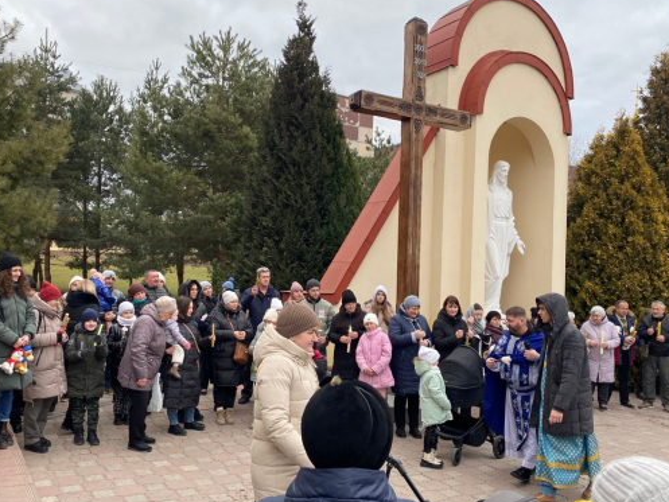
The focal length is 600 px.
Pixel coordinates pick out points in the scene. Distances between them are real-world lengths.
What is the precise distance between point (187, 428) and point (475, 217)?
578 centimetres

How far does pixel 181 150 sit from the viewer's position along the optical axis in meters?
19.3

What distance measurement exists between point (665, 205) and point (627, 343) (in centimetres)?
435

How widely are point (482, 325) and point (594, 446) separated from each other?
417cm

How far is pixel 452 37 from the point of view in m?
10.2

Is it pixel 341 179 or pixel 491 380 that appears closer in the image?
pixel 491 380

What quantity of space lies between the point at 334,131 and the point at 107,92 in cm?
1552

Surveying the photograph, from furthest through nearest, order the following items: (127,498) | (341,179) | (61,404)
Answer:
1. (341,179)
2. (61,404)
3. (127,498)

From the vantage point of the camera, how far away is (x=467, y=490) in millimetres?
5817

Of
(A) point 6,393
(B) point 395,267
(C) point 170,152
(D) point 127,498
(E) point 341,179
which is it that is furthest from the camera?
(C) point 170,152

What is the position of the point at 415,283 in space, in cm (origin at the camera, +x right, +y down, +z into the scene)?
(120, 48, 885)

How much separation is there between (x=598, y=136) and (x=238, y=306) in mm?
9138

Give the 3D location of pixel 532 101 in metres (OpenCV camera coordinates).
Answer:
(3.71, -2.80, 11.18)

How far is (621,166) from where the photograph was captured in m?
12.3

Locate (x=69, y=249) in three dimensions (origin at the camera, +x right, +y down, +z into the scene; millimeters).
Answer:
(-11412, -60, 25617)

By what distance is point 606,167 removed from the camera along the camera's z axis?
12443mm

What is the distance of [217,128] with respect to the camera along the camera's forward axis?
61.2 feet

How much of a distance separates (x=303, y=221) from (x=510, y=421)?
7.21 m

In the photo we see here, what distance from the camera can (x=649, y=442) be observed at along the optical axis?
7.94 meters

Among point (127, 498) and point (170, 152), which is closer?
point (127, 498)

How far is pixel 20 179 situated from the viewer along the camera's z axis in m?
14.4

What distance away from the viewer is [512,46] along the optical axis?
11139 mm

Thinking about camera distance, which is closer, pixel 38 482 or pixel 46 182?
pixel 38 482
